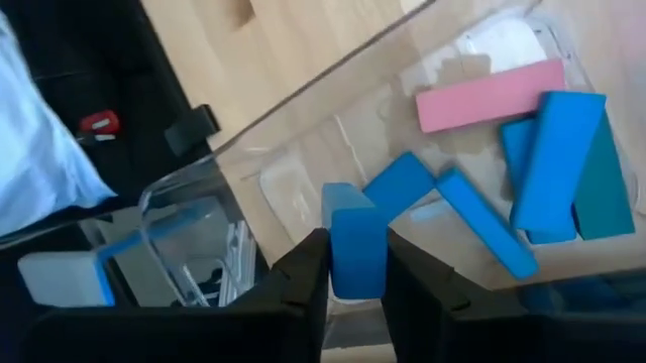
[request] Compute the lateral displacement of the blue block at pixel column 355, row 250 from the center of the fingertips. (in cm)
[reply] 0.3 cm left
